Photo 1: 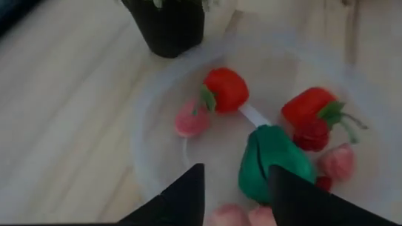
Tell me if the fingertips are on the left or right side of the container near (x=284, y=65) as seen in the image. Left
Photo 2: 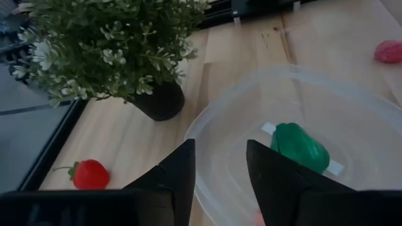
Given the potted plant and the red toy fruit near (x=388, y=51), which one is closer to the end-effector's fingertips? The potted plant
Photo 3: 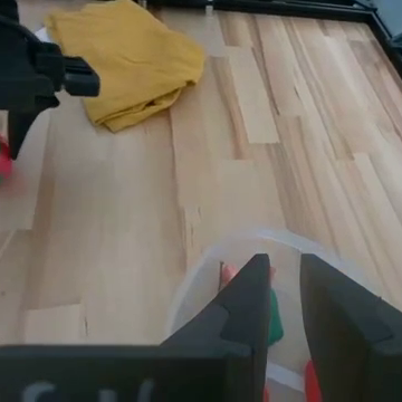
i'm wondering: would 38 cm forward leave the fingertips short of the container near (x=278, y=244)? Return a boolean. False
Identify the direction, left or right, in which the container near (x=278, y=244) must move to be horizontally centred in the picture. Left
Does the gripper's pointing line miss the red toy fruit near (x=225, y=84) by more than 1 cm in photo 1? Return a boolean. True
